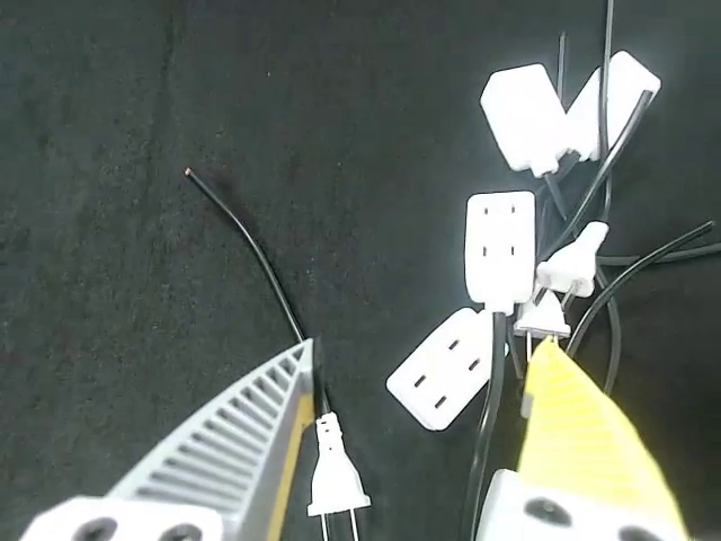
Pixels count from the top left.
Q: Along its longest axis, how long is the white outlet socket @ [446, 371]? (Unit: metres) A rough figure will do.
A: Approximately 0.05 metres
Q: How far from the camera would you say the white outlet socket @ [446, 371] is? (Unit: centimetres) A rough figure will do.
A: Approximately 21 centimetres
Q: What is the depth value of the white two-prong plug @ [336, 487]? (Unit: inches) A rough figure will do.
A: Approximately 8 inches
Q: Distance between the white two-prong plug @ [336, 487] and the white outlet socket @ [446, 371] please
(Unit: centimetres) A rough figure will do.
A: Approximately 6 centimetres
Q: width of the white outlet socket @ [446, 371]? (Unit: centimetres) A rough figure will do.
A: Approximately 3 centimetres
